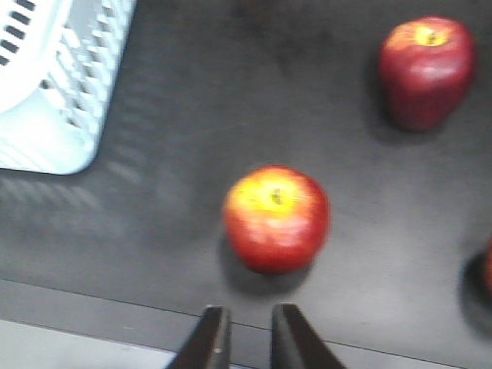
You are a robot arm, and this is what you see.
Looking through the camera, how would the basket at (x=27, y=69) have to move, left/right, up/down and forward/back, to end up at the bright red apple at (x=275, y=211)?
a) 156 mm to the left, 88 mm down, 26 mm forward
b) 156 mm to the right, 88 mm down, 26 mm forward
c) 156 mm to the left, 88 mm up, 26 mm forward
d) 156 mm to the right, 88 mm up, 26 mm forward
b) 156 mm to the right, 88 mm down, 26 mm forward
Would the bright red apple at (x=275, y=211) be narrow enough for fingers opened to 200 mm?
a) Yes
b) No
a) Yes
